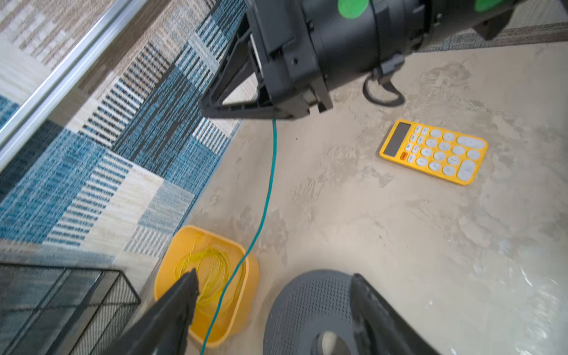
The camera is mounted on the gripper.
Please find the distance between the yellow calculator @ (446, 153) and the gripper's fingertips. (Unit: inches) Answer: 15.7
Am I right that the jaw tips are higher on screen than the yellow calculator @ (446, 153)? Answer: no
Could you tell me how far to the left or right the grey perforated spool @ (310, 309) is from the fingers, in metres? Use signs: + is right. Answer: 0.058
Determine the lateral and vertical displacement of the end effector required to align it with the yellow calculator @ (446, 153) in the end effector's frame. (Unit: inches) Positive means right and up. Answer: [12.0, -1.6]
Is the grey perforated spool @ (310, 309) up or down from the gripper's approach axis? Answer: down
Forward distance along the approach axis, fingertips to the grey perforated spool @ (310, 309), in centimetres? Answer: 11.3
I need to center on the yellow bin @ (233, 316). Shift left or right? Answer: left
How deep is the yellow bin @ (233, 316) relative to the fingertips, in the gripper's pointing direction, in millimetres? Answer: 141
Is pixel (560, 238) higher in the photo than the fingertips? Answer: yes
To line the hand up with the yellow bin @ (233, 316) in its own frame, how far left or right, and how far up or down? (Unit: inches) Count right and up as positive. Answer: [-2.5, -10.7]
